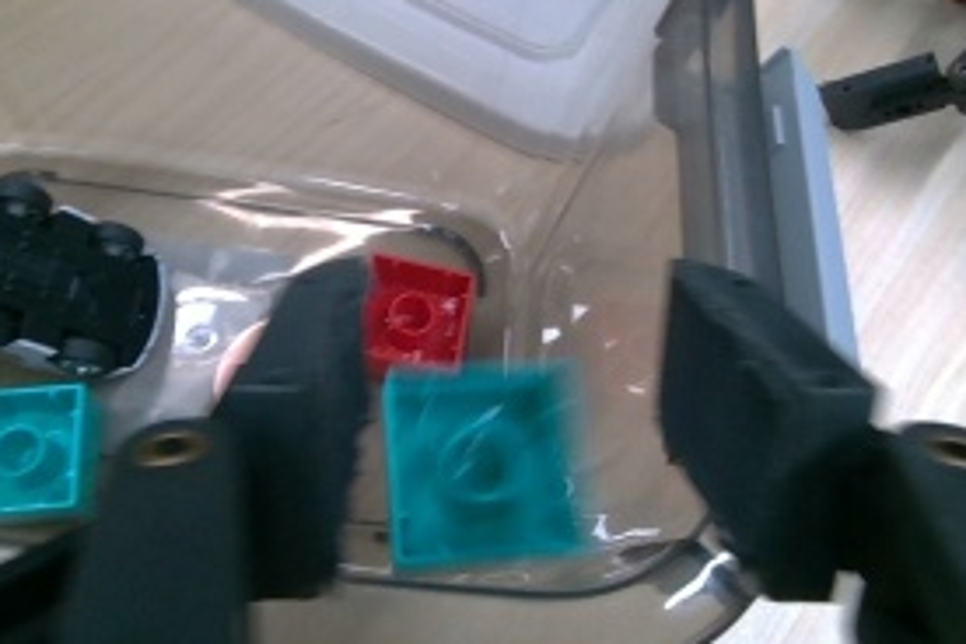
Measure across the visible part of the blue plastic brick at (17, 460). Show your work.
Physical size ≈ 3.3 cm
Edge pixels: (17, 390), (17, 516)
Apparent size = 516 - 390 = 126 px
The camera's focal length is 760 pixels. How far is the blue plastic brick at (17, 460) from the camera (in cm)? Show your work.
Depth = focal length * physical size / apparent size = 760 * 3.3 / 126 = 19.9 cm
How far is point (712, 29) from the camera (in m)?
0.147
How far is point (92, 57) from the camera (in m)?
0.282
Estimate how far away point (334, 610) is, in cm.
8.2
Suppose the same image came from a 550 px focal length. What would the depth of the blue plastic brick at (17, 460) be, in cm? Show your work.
Depth = focal length * physical size / apparent size = 550 * 3.3 / 126 = 14.4 cm
